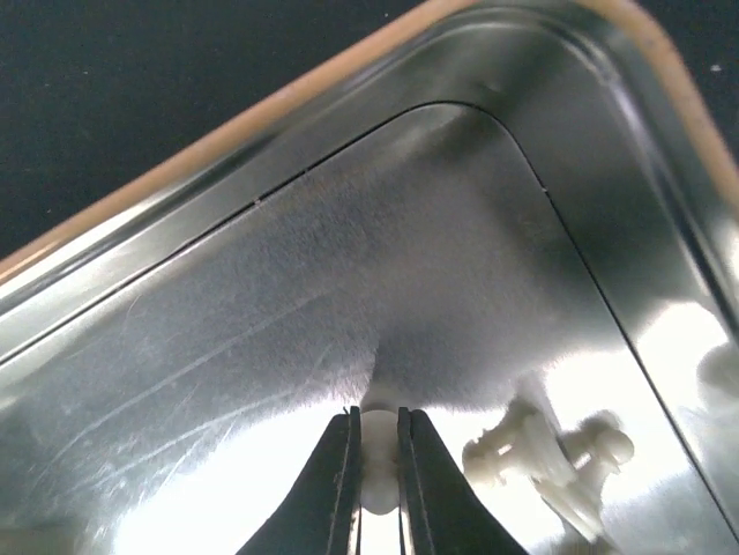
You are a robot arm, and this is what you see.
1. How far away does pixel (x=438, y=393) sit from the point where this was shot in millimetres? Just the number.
109
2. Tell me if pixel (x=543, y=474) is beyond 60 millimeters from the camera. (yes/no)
Yes.
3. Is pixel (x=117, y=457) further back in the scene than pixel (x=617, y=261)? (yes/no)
Yes.
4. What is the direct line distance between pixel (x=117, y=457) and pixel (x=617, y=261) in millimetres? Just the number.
122
